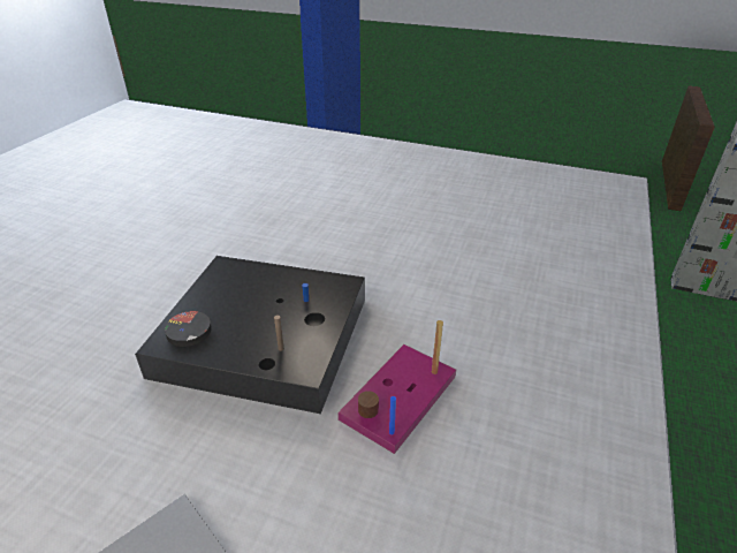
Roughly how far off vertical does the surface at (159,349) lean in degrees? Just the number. 90
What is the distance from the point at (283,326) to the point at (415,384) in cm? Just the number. 13
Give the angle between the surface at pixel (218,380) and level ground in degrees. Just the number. 90
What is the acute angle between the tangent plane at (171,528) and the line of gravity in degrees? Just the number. 90
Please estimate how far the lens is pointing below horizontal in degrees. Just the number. 37
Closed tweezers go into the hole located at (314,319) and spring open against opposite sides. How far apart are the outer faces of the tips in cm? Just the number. 2
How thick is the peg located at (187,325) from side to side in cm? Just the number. 4
